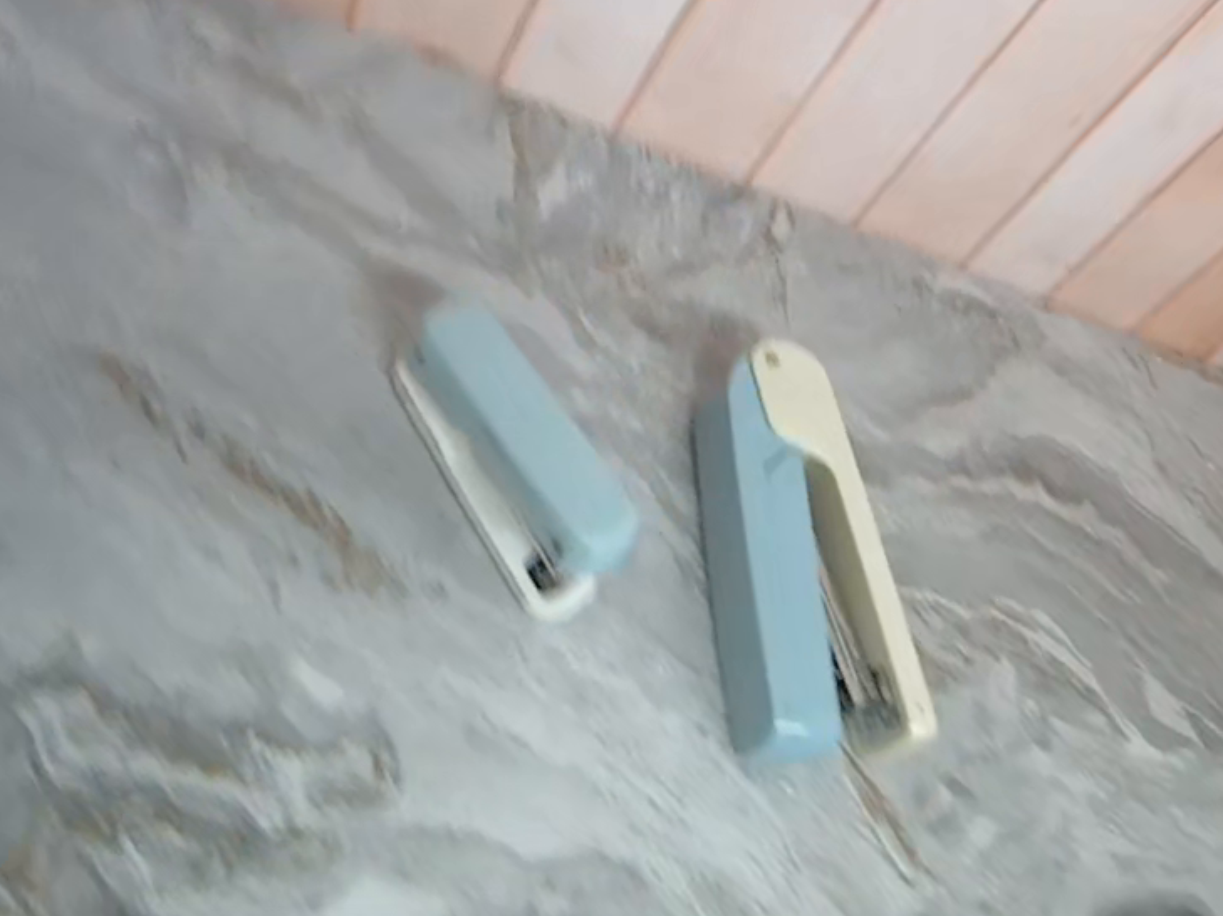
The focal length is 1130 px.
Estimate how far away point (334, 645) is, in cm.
34.6
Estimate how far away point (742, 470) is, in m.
0.415
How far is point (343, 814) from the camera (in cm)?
32.4
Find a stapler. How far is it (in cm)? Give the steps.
Pixel: (546, 502)
Edges: (432, 311), (595, 587)
Apparent size = sqrt((595 - 432)**2 + (587 - 311)**2) = 321 px
Physical size ~ 10.3 cm
Depth = focal length * physical size / apparent size = 1130 * 10.3 / 321 = 36.3 cm
